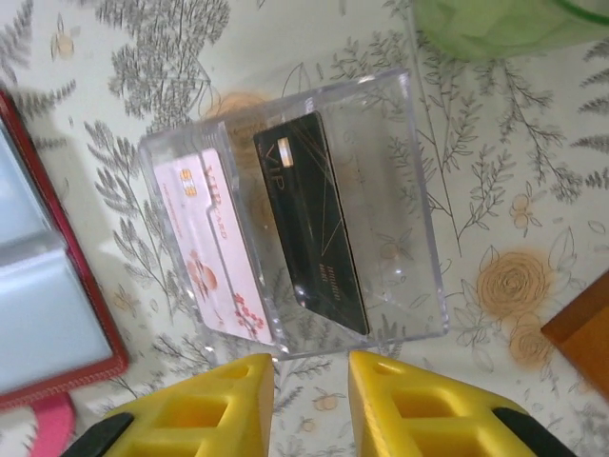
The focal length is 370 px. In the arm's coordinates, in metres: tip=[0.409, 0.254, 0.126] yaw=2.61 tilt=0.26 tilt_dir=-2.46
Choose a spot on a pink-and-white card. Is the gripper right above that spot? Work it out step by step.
Pink-and-white card: pixel (214, 243)
Where the gripper would land: (293, 275)
Gap right in the image ≈ -0.035 m
Gap up in the image ≈ 0.016 m
Image right, in the arm's axes = (cos(yaw), sin(yaw)) = (cos(2.61), sin(2.61)) = (-0.862, 0.507)
Image up, in the arm's axes = (-sin(yaw), cos(yaw)) = (-0.507, -0.862)
Move = gap right × image right + gap up × image up = -0.035 × (-0.862, 0.507) + 0.016 × (-0.507, -0.862) = (0.022, -0.032) m
New position = tip + move = (0.409, 0.254) + (0.022, -0.032) = (0.431, 0.222) m
Distance to move = √(0.022² + (-0.032)²) = 0.039 m
Lined up (within 0.02 m)? 0.039 ≥ 0.02, so no
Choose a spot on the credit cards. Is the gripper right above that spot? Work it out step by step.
Credit cards: pixel (306, 224)
Where the gripper would land: (293, 275)
Gap right in the image ≈ 0.005 m
Gap up in the image ≈ 0.025 m
Image right, in the arm's axes = (cos(yaw), sin(yaw)) = (cos(2.61), sin(2.61)) = (-0.862, 0.507)
Image up, in the arm's axes = (-sin(yaw), cos(yaw)) = (-0.507, -0.862)
Move = gap right × image right + gap up × image up = 0.005 × (-0.862, 0.507) + 0.025 × (-0.507, -0.862) = (-0.017, -0.019) m
New position = tip + move = (0.409, 0.254) + (-0.017, -0.019) = (0.392, 0.235) m
Distance to move = √((-0.017)² + (-0.019)²) = 0.025 m
Lined up (within 0.02 m)? 0.025 ≥ 0.02, so no
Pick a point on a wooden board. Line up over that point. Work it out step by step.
Wooden board: pixel (580, 333)
Where the gripper would land: (293, 275)
Gap right in the image ≈ 0.161 m
Gap up in the image ≈ -0.047 m
Image right, in the arm's axes = (cos(yaw), sin(yaw)) = (cos(2.61), sin(2.61)) = (-0.862, 0.507)
Image up, in the arm's axes = (-sin(yaw), cos(yaw)) = (-0.507, -0.862)
Move = gap right × image right + gap up × image up = 0.161 × (-0.862, 0.507) + (-0.047) × (-0.507, -0.862) = (-0.115, 0.122) m
New position = tip + move = (0.409, 0.254) + (-0.115, 0.122) = (0.294, 0.376) m
Distance to move = √((-0.115)² + 0.122²) = 0.168 m
Lined up before moving (within 0.02 m)? 0.168 ≥ 0.02, so no
